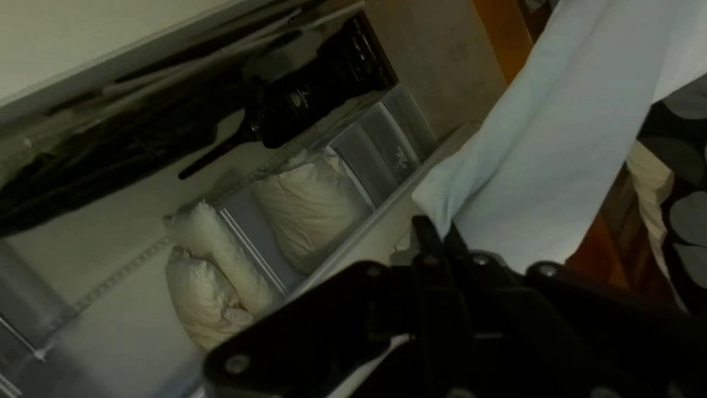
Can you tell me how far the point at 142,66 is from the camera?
49.85 inches

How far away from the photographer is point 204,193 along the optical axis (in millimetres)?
1609

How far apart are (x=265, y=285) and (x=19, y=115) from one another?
91.3 centimetres

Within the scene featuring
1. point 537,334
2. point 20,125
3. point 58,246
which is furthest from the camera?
point 58,246

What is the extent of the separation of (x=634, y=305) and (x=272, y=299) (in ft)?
5.096

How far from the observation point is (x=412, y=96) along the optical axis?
6.809ft

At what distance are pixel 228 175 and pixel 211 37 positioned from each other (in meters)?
0.542

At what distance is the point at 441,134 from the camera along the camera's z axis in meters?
2.077

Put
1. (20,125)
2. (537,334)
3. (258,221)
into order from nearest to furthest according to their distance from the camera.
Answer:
1. (537,334)
2. (20,125)
3. (258,221)

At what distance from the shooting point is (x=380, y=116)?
1.959 metres

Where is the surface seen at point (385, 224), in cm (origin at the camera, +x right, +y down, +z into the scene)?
(10.1, 8.6, 144.9)

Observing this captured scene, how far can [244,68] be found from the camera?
1.495 metres

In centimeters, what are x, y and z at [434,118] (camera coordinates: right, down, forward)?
(39.2, -41.4, 205.9)

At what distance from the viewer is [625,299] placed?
10.7 cm

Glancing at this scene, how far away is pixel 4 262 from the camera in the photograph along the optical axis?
1.211m

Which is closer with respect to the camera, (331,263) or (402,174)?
(331,263)

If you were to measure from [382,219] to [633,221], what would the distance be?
30.64 inches

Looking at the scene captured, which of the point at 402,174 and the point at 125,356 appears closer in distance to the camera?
the point at 125,356

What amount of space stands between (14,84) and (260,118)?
1026 millimetres

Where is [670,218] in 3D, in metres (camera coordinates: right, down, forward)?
(0.555, 0.032, 0.719)

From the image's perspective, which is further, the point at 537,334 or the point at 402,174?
the point at 402,174

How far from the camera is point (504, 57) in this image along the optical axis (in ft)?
2.131

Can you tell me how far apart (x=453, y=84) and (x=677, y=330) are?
74.90 inches
